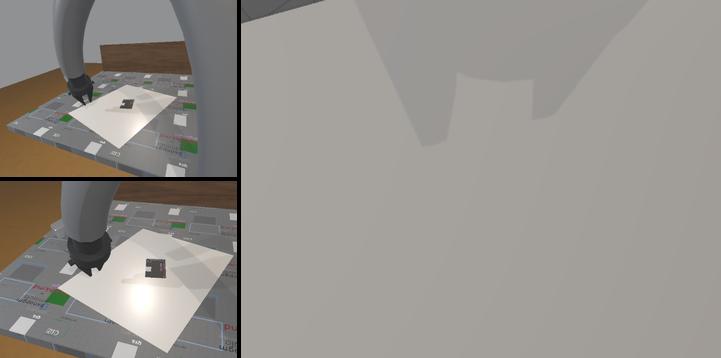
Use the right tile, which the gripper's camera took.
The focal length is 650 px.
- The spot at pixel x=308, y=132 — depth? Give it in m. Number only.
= 0.146
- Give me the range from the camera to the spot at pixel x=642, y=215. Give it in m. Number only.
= 0.167
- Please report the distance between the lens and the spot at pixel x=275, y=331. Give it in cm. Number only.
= 14.5
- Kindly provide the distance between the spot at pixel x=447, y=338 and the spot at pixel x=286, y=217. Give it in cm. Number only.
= 4.8
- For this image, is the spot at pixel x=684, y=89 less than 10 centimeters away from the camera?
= No
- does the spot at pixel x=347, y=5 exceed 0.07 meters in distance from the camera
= Yes
